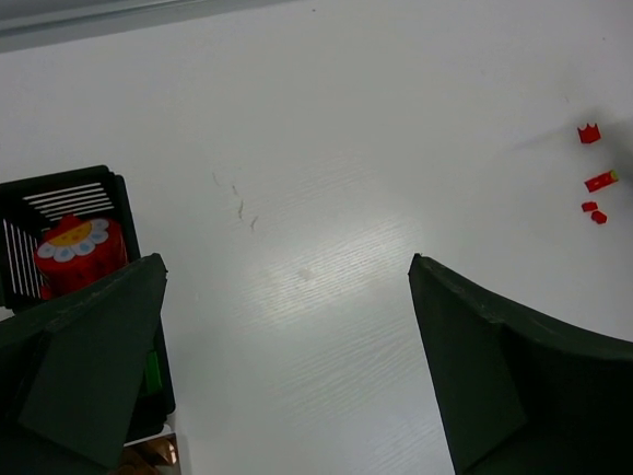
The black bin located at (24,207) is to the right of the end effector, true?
No.
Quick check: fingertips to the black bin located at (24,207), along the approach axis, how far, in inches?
4.5
